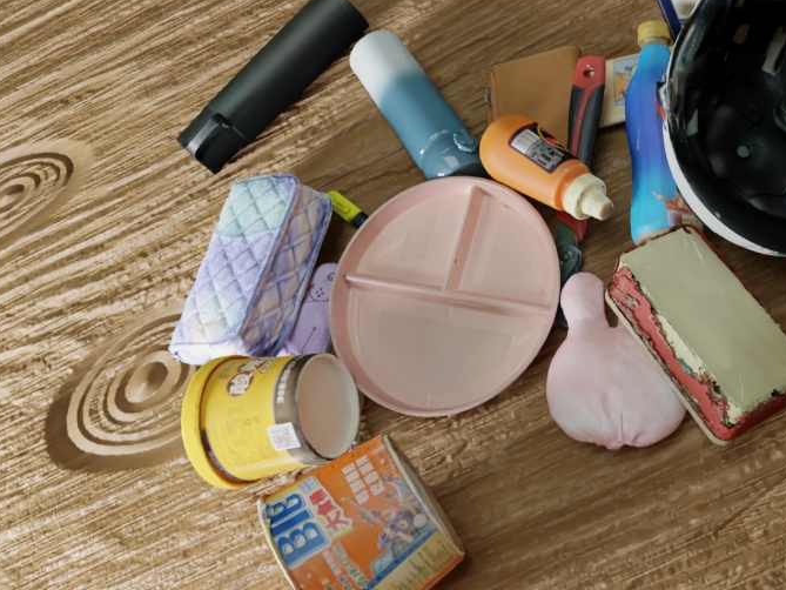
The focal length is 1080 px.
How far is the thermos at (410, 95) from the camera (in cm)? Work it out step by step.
Opposite edges: (367, 33), (476, 176)
Actual size parallel to the image plane ≈ 18.6 cm
Apparent size = sqrt((476 - 367)^2 + (176 - 33)^2) = 180 px
Distance from the camera = focal length * actual size / apparent size = 1080 * 18.6 / 180 = 111.6 cm
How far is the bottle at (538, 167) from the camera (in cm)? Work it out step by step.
Opposite edges: (482, 135), (613, 205)
Actual size parallel to the image plane ≈ 13.6 cm
Apparent size = sqrt((613 - 482)^2 + (205 - 135)^2) = 149 px
Distance from the camera = focal length * actual size / apparent size = 1080 * 13.6 / 149 = 98.6 cm
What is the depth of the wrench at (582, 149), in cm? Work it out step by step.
Opposite edges: (592, 54), (563, 282)
Actual size parallel to the image plane ≈ 21.6 cm
Apparent size = sqrt((592 - 563)^2 + (282 - 54)^2) = 230 px
Distance from the camera = focal length * actual size / apparent size = 1080 * 21.6 / 230 = 101.4 cm
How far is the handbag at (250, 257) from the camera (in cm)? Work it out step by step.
Opposite edges: (280, 173), (204, 363)
Actual size parallel to the image plane ≈ 20.4 cm
Apparent size = sqrt((280 - 204)^2 + (363 - 173)^2) = 205 px
Distance from the camera = focal length * actual size / apparent size = 1080 * 20.4 / 205 = 107.5 cm
